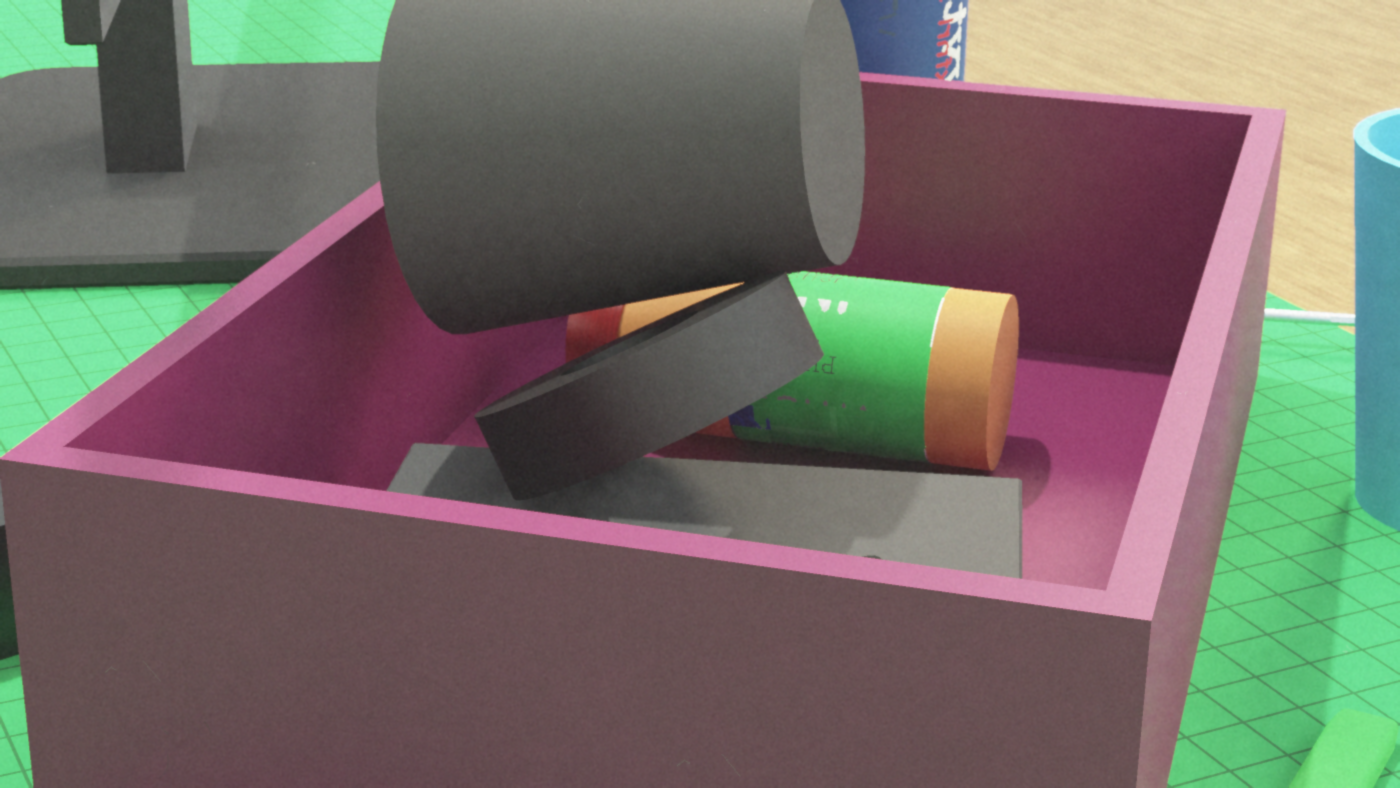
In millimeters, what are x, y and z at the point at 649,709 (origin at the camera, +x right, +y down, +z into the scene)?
(-8, 53, 411)

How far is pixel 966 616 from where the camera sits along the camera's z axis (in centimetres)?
38.8

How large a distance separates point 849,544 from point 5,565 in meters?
0.175

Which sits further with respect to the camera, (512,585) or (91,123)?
(91,123)

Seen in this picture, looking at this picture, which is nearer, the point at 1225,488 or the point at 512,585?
the point at 512,585

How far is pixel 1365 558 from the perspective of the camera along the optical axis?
0.570 meters

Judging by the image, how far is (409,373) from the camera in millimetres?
590

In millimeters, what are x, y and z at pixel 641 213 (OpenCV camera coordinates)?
(-12, -38, 513)

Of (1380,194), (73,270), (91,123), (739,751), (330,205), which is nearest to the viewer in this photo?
(739,751)

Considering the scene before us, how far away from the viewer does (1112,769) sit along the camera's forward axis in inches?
15.38

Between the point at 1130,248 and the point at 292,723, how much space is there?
31.2 centimetres

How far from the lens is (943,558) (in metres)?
0.500

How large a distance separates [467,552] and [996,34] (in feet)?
14.602

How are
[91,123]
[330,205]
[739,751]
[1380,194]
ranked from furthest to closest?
[91,123] → [330,205] → [1380,194] → [739,751]

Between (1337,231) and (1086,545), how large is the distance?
3244 millimetres

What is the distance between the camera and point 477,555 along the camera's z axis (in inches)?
16.13

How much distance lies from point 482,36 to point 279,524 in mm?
141

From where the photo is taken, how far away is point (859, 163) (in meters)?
0.553

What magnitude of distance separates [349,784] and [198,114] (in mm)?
471

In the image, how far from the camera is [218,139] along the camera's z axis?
83.3 cm

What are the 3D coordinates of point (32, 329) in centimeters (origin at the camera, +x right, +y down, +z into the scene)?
(-18.8, -1.8, 69.5)

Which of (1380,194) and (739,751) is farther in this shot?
(1380,194)

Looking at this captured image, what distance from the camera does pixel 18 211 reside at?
760 mm
